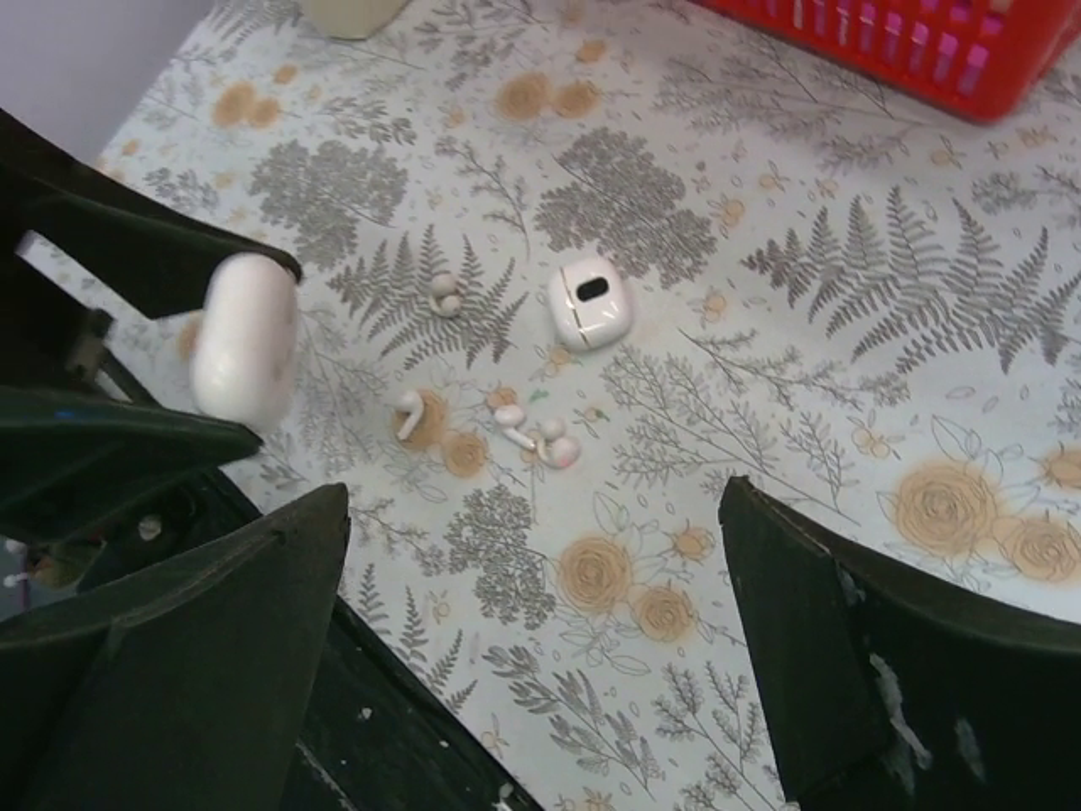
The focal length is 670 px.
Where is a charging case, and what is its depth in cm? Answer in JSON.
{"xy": [586, 291], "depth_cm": 37.5}
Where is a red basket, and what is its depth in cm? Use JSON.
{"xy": [958, 54], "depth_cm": 31.1}
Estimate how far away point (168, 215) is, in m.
0.23
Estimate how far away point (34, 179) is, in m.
0.21
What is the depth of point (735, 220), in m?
0.38
